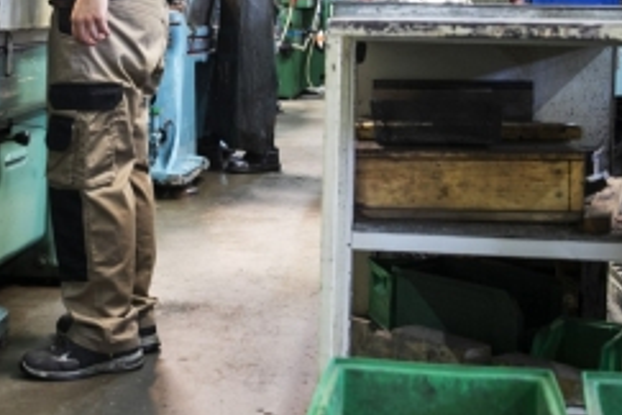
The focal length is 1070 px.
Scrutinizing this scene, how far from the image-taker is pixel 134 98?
2256 millimetres

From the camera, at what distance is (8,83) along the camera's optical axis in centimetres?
246

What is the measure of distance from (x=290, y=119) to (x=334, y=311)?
601 centimetres

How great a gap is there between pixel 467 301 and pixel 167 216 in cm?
191

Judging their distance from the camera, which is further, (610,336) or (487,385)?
(610,336)

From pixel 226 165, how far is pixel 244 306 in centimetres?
227

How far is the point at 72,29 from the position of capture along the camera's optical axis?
83.3 inches

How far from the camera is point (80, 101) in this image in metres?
2.15

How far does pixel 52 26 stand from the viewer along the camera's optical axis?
2208 millimetres

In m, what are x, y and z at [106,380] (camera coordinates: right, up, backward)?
(-0.44, -0.37, -2.33)

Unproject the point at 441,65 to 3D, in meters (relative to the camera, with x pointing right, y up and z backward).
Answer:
(0.30, 0.33, -2.53)

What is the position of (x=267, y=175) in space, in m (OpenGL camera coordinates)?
(-0.21, 0.15, -5.11)

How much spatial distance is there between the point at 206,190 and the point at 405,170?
277 centimetres

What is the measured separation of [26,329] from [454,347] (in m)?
1.09

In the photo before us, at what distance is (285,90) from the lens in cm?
861

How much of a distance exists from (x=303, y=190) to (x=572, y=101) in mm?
2301

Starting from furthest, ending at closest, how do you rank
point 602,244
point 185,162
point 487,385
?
point 185,162, point 602,244, point 487,385

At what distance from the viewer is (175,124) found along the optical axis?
4355 mm

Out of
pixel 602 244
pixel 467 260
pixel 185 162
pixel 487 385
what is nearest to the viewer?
pixel 487 385

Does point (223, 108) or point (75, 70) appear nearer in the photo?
point (75, 70)

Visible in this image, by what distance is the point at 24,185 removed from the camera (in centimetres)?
274

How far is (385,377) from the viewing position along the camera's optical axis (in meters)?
1.34
